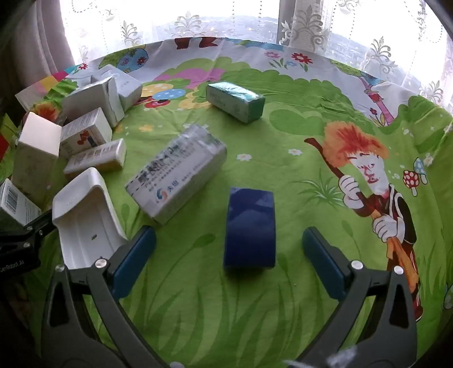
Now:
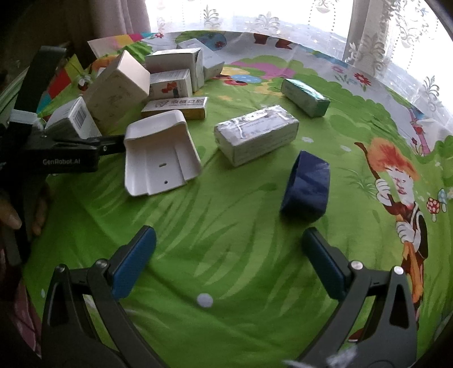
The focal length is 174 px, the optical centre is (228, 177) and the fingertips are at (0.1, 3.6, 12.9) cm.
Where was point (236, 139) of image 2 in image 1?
[152, 206]
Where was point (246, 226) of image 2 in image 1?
[190, 294]
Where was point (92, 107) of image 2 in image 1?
[19, 184]
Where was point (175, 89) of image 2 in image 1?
[90, 138]
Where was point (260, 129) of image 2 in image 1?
[177, 179]
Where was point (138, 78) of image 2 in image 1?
[45, 141]
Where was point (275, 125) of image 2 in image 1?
[196, 165]
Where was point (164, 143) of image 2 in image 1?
[90, 209]
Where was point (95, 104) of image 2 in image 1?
[19, 180]
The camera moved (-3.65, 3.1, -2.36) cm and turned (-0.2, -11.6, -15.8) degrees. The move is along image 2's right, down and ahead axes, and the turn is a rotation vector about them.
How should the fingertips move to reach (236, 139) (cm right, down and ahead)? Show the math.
Same point in image 1: (152, 206)
Lens distortion: too large to triangulate
Estimated depth ~ 13.3 cm
Right of the camera = (x - centre x) * depth / focal length = (236 - 228) * 13.3 / 174 = 0.6 cm
Down from the camera = (y - centre y) * depth / focal length = (139 - 177) * 13.3 / 174 = -2.9 cm
From the fingertips = (right, down, depth) - fingertips = (0.6, -2.9, 13.3) - (0.1, 3.6, 12.9) = (0.5, -6.5, 0.4) cm
Would closing now pinch that exact spot? no
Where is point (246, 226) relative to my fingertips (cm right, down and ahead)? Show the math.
Same point in image 1: (190, 294)
Lens distortion: too large to triangulate
Estimated depth ~ 11.7 cm
Right of the camera = (x - centre x) * depth / focal length = (246 - 228) * 11.7 / 174 = 1.2 cm
Down from the camera = (y - centre y) * depth / focal length = (226 - 177) * 11.7 / 174 = 3.3 cm
From the fingertips = (right, down, depth) - fingertips = (1.2, 3.3, 11.7) - (0.1, 3.6, 12.9) = (1.1, -0.3, -1.2) cm
Would closing now pinch that exact spot? yes
